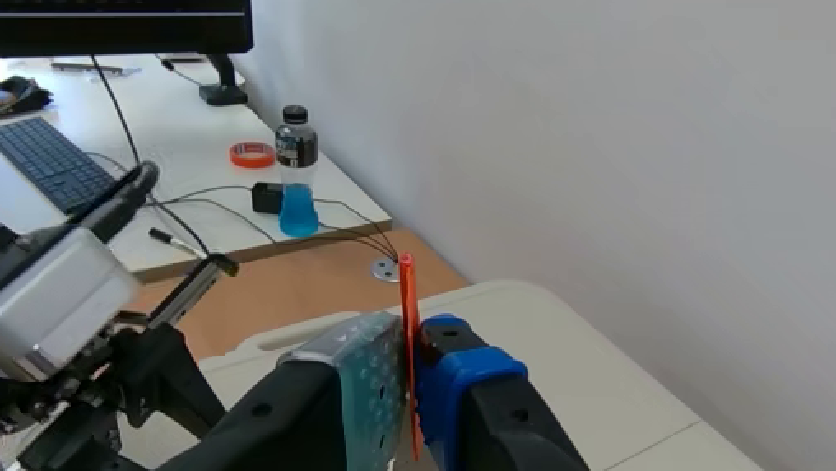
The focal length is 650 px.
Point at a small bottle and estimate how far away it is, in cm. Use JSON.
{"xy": [295, 139], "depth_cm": 104.9}
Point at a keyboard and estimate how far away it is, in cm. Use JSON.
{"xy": [40, 152], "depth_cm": 124.6}
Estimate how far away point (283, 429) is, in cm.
8.6
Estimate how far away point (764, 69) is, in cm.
60.9
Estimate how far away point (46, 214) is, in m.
1.103
